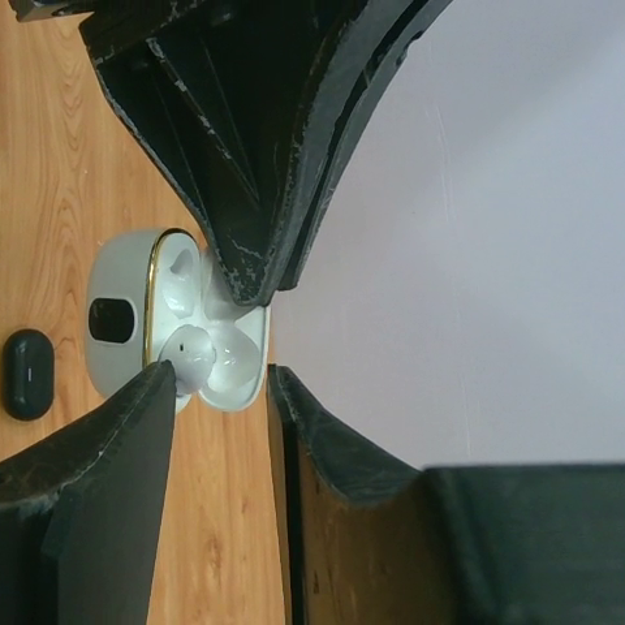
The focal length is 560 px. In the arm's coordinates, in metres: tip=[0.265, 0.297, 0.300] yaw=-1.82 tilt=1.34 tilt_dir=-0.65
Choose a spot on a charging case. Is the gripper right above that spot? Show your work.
Charging case: pixel (166, 315)
Where the gripper would land: (194, 378)
Gap right in the image ≈ -0.008 m
Gap up in the image ≈ 0.016 m
Image right, in the arm's axes = (cos(yaw), sin(yaw)) = (cos(-1.82), sin(-1.82)) = (-0.247, -0.969)
Image up, in the arm's axes = (-sin(yaw), cos(yaw)) = (0.969, -0.247)
Move = gap right × image right + gap up × image up = -0.008 × (-0.247, -0.969) + 0.016 × (0.969, -0.247) = (0.017, 0.004) m
Goal = tip + move = (0.265, 0.297) + (0.017, 0.004) = (0.282, 0.301) m
Distance to move = √(0.017² + 0.004²) = 0.017 m
Lined up (within 0.02 m)? 0.017 < 0.02, so yes
